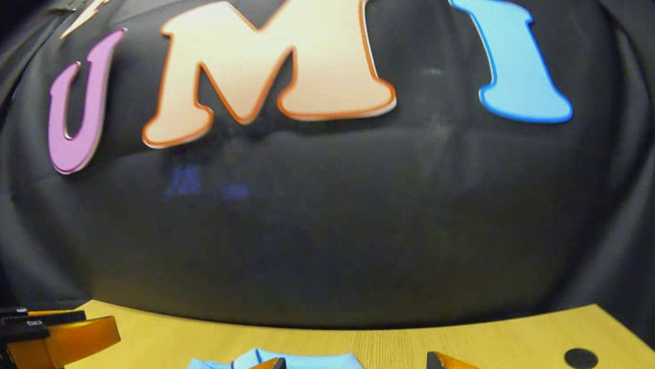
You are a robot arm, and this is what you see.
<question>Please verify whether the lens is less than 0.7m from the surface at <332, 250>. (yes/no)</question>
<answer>Yes.</answer>
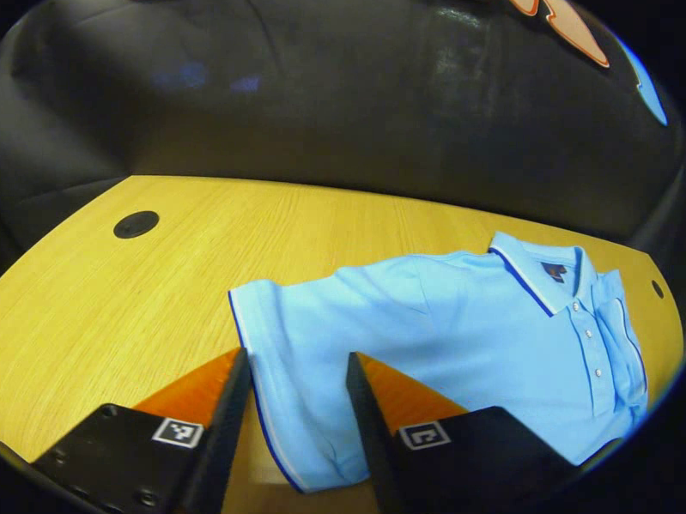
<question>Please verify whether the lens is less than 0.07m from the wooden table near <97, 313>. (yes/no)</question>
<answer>No.</answer>
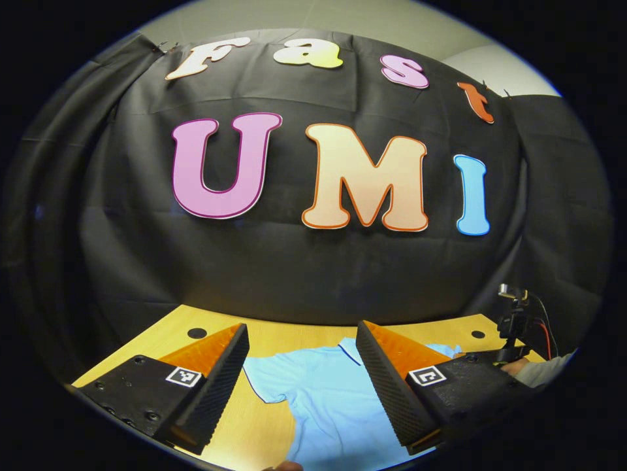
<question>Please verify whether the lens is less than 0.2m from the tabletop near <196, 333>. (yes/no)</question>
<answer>No.</answer>
